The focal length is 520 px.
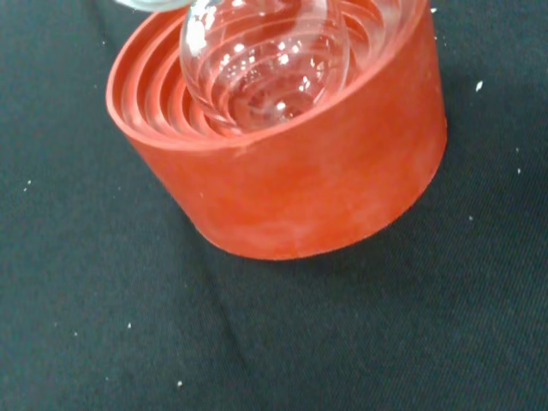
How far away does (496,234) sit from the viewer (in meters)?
0.142

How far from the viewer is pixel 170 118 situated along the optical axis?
16.0 centimetres

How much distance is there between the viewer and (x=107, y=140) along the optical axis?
228mm

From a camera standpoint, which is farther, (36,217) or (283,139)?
(36,217)

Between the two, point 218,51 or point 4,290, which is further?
point 4,290

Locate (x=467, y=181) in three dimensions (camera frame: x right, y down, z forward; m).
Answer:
(0.056, -0.007, 0.155)

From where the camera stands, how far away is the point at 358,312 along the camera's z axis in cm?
14.1

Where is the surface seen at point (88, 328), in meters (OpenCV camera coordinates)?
(-0.060, 0.039, 0.168)

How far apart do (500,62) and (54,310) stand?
0.569 ft

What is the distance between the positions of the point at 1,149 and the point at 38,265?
8.7 centimetres

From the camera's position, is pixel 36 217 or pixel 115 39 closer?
pixel 36 217

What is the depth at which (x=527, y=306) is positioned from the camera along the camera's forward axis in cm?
12.8

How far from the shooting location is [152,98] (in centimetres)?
16.2

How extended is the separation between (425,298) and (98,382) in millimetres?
97

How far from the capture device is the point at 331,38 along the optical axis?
0.484ft

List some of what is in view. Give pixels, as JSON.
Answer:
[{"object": "clear glass round-bottom flask", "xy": [266, 64]}]

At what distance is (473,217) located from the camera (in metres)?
0.148

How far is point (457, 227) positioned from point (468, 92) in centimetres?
5.5
